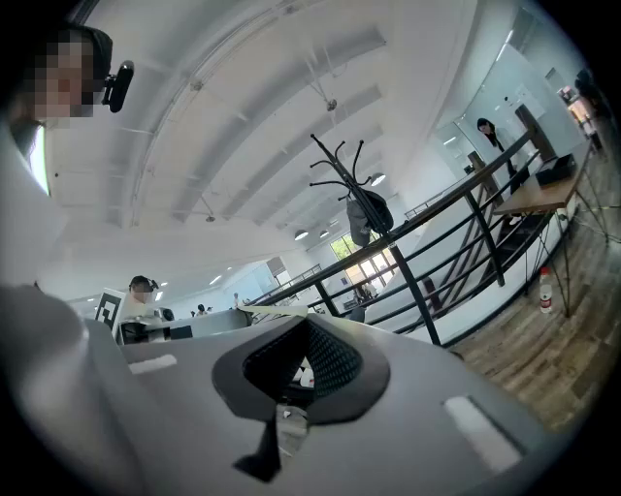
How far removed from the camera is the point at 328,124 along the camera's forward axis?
2847 mm

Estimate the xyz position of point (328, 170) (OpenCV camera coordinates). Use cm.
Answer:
(63.3, -237.4, 445.8)

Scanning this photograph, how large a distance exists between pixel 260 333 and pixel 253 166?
368.7 centimetres

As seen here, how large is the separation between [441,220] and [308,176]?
3717 millimetres

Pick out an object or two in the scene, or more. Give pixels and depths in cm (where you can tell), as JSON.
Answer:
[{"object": "dark bag", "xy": [363, 220], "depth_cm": 77.5}, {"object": "dark strap", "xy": [263, 454]}]

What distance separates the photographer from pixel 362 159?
4425mm

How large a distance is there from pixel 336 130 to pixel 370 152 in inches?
70.56

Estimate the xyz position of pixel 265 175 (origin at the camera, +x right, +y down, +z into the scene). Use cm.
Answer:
(-111.7, -175.1, 348.8)

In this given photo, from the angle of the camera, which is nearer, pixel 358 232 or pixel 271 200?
pixel 358 232

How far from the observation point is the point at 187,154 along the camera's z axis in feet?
6.07

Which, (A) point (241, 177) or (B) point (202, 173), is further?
(A) point (241, 177)

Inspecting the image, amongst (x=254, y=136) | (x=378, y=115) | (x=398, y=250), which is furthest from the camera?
(x=378, y=115)

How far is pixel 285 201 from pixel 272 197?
54.5cm

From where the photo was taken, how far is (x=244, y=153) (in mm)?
2572

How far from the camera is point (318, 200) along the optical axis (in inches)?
220.80

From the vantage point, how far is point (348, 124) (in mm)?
3015

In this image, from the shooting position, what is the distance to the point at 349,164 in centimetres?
447.5

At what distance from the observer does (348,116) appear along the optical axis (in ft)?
9.09
